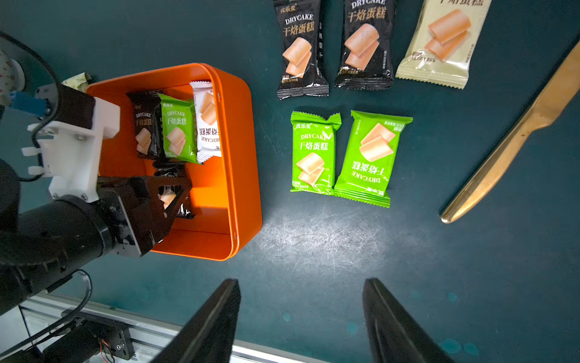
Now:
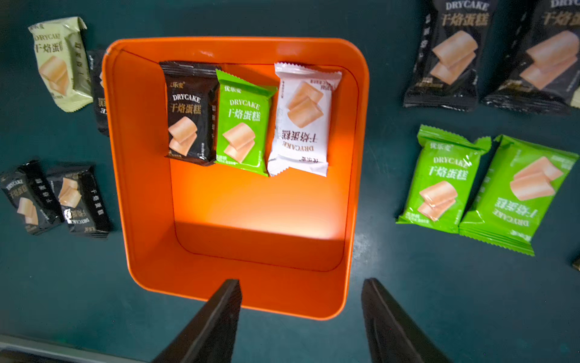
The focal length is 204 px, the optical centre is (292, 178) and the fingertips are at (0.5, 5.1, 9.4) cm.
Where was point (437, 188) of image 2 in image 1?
[308, 159]
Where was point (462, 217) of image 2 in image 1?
[335, 180]
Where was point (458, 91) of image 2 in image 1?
[311, 81]
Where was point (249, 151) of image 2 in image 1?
[183, 146]
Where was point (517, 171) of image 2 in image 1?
[363, 137]
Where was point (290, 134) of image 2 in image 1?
[204, 131]
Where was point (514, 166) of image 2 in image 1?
[359, 134]
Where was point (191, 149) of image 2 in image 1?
[149, 149]
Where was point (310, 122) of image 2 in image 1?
[215, 120]
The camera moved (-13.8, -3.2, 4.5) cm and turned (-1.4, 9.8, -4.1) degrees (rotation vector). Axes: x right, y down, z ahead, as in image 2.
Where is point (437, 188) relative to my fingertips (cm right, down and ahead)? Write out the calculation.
Same point in image 1: (308, 159)
Lens distortion: small
Corrected for the turn = (308, 159) rotated by (1.4, -9.8, 4.1) degrees = (275, 154)
Shift in x = 275 − 437 = -162 px
Pixels from centre = 275 − 292 = -17 px
Depth = (focal length × move right − pixels from centre × move ahead) ÷ shift = (204 × (-13.8) − (-17) × 4.5) ÷ (-162) = (-2815.2 − (-76.5)) ÷ (-162) = -2738.7 ÷ (-162) = 16.9 cm
Right of the camera = (x − centre x) × depth ÷ focal length = (437 − 292) × 16.9 ÷ 204 = 12.0 cm
Down from the camera = (y − centre y) × depth ÷ focal length = (188 − 178) × 16.9 ÷ 204 = 0.8 cm
From the fingertips = (right, down, depth) − fingertips = (12.0, 0.8, 16.9) − (0.5, 5.1, 9.4) = (11.5, -4.3, 7.5) cm
Is that point where the fingertips would close? no
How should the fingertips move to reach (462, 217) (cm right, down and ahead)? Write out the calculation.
Same point in image 1: (335, 180)
Lens distortion: small
Corrected for the turn = (335, 180) rotated by (1.4, -9.8, 4.1) degrees = (299, 177)
Shift in x = 299 − 462 = -163 px
Pixels from centre = 299 − 292 = 7 px
Depth = (focal length × move right − pixels from centre × move ahead) ÷ shift = (204 × (-13.8) − 7 × 4.5) ÷ (-163) = (-2815.2 − 31.5) ÷ (-163) = -2846.7 ÷ (-163) = 17.5 cm
Right of the camera ≈ 14.6 cm
Down from the camera ≈ 3.1 cm
From the fingertips = (right, down, depth) − fingertips = (14.6, 3.1, 17.5) − (0.5, 5.1, 9.4) = (14.1, -2.0, 8.1) cm
Is that point where the fingertips would close? no
